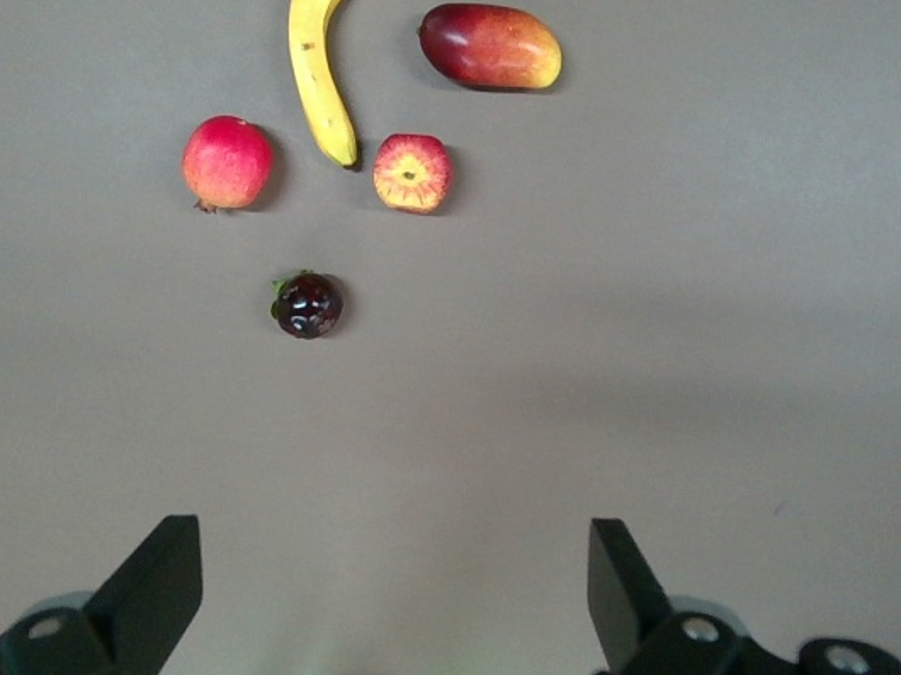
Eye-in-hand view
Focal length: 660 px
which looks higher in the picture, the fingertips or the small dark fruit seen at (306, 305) The small dark fruit seen at (306, 305).
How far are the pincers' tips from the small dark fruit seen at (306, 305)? 44.1 centimeters.
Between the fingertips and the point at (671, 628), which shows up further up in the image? The fingertips.
